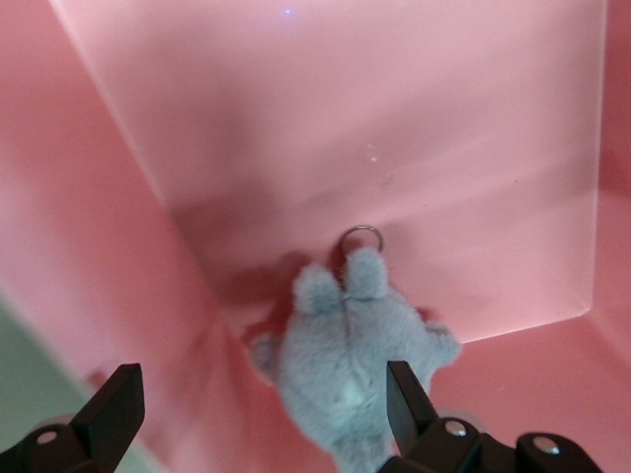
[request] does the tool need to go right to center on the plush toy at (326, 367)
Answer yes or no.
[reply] Yes
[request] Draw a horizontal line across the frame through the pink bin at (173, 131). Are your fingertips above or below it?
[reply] In the frame, the fingertips are below the pink bin at (173, 131).
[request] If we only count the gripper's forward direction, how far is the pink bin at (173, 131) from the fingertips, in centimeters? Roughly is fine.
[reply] Estimated 4 centimeters.
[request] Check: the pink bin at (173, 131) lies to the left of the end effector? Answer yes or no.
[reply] Yes
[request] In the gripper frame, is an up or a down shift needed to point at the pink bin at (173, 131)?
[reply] Go up.
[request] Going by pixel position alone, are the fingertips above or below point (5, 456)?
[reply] In the image, the fingertips are above point (5, 456).
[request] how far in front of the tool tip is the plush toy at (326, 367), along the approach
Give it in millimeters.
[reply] 31 millimeters or so.
